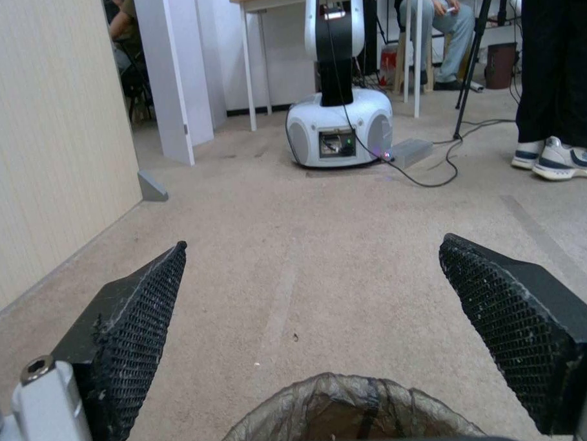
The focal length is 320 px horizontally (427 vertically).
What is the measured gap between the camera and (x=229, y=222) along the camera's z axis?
3.814 feet

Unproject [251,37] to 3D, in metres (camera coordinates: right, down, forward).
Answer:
(-0.333, -1.077, 2.462)

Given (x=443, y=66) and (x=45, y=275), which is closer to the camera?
(x=45, y=275)

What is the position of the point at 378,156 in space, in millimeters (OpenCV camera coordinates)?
(385, -219, 1448)

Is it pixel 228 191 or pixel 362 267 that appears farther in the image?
pixel 228 191

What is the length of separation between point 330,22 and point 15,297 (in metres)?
1.313

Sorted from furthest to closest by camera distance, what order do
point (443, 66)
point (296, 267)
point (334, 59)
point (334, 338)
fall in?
point (443, 66) → point (334, 59) → point (296, 267) → point (334, 338)

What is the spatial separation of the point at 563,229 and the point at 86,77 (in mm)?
1562

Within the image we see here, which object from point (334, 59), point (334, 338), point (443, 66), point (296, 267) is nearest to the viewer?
point (334, 338)

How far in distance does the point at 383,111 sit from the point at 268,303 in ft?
3.158

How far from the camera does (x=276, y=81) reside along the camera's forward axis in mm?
2579

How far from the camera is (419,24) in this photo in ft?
6.470

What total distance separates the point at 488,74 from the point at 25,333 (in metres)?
2.950

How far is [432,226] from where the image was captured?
3.251 feet

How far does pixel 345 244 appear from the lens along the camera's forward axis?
962 mm

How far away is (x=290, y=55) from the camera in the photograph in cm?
250.2

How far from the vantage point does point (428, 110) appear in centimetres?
213.3

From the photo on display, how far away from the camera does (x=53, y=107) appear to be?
3.197ft

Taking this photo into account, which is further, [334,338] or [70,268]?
[70,268]

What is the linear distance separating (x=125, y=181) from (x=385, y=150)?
1131 mm

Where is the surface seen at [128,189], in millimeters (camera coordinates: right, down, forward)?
(-680, -97, 1278)

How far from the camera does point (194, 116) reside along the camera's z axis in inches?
80.96

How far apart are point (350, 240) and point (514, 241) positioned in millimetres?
455
